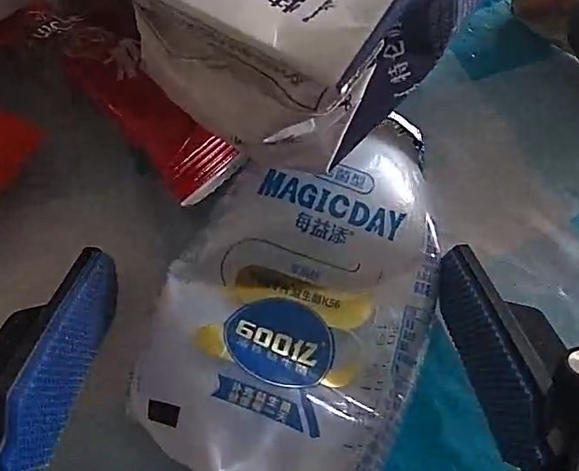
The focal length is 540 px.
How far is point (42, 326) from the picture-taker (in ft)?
0.277

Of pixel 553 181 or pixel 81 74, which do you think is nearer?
pixel 81 74

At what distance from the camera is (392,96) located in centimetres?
10.7

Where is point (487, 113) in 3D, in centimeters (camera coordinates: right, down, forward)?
(6.4, -3.7, 16.1)

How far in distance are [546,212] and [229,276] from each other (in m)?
0.095

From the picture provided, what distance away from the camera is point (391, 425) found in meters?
0.103

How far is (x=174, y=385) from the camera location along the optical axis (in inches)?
3.87

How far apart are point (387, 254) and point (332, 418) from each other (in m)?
0.037

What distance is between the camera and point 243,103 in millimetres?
97

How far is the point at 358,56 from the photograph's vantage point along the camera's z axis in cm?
8.7

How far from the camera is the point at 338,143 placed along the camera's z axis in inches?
4.12

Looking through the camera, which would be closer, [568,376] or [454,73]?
[568,376]

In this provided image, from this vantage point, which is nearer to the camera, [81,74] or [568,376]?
[568,376]

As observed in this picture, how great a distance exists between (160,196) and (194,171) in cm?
2.4

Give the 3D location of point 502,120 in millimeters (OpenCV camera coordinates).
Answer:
(69, -34, 161)

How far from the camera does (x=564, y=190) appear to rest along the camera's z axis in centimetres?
15.1

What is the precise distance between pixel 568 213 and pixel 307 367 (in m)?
0.096

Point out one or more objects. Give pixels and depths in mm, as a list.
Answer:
- white milk pouch [291,327]: 108 mm
